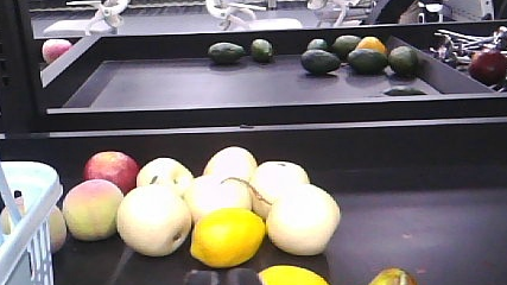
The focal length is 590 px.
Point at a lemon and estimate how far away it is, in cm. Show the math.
Position in the image: (227, 236)
Edge pixels: (191, 238), (262, 238)
Apparent size = 262 - 191 = 71 px
Real size ≈ 7.9 cm
Depth = focal length × real size / apparent size = 590 × 7.9 / 71 = 65.6 cm
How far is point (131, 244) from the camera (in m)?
0.665
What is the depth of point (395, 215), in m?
0.744
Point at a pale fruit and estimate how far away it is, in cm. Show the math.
Position in the image: (153, 215)
Edge pixels: (116, 220), (191, 220)
Apparent size = 191 - 116 = 75 px
Real size ≈ 8.5 cm
Depth = focal length × real size / apparent size = 590 × 8.5 / 75 = 66.9 cm
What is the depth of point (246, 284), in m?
0.110
